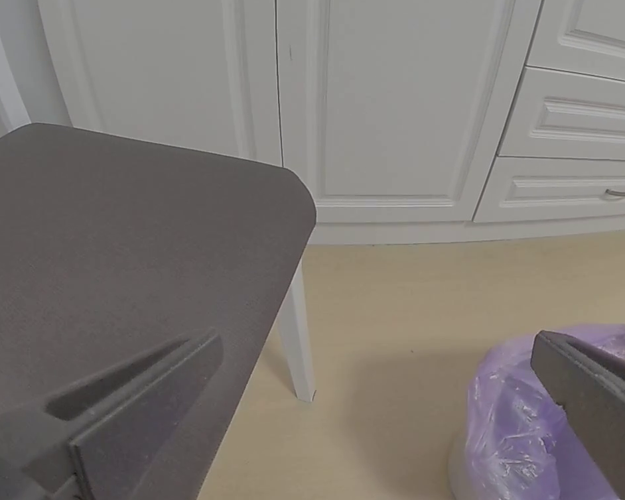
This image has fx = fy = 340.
How far does the point at (172, 50) lie from the point of view of this shot (cm)?
Answer: Maybe 45.0 centimeters.
Is the gap between the camera and the point at (327, 427) smaller than 100 centimeters? Yes or no?
Answer: yes
Range to the point at (513, 225) (cm)?
Answer: Close to 72.7 centimeters.
Estimate how far from the lens the point at (225, 176) is. Answer in cm.
Answer: Roughly 25.2 centimeters from the viewpoint.
What distance separates the point at (211, 131) from the camera (cm)?
Answer: That's 55.8 centimeters.
Estimate the distance from the camera to the point at (188, 303). Answer in cm.
Answer: Roughly 18.1 centimeters from the viewpoint.
